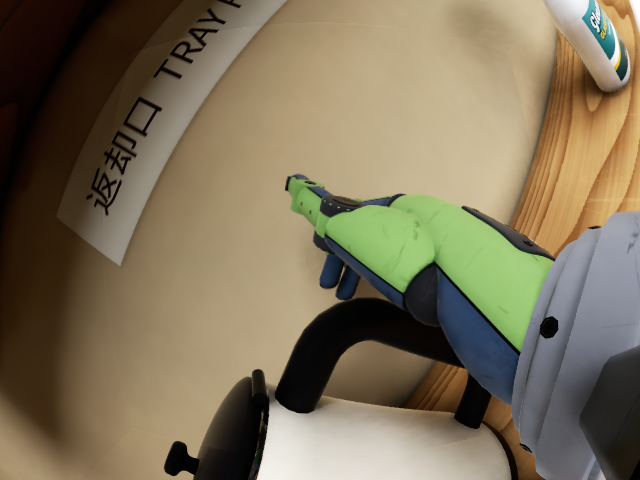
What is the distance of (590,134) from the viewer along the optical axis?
18.5 centimetres

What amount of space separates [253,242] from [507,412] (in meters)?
0.265

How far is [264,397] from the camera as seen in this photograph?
0.375ft

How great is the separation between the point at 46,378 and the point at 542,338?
0.471 m

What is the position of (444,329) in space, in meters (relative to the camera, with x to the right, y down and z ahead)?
(0.033, 0.024, 0.066)

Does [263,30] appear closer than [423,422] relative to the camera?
No

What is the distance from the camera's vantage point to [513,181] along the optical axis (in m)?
0.271

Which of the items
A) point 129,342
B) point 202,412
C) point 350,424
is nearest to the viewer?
point 350,424

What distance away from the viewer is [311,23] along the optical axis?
8.45 inches

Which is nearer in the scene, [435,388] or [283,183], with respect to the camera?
[283,183]

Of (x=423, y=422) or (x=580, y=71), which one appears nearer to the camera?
(x=423, y=422)

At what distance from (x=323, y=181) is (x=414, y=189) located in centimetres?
8.8

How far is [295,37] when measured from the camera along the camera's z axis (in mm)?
215

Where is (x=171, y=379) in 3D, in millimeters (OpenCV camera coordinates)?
(-155, 145, 235)

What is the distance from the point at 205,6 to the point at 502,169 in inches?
14.55

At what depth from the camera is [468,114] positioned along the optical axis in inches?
9.89

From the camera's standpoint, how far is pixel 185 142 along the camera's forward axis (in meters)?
0.213

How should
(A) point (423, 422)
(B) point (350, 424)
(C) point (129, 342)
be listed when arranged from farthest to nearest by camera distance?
(C) point (129, 342) > (A) point (423, 422) > (B) point (350, 424)

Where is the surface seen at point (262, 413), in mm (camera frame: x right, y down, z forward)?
(-27, 81, 109)

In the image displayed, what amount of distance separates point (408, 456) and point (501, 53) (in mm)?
432

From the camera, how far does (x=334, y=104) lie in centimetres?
22.9

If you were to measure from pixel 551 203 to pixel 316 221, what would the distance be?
0.874 ft

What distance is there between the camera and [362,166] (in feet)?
0.788
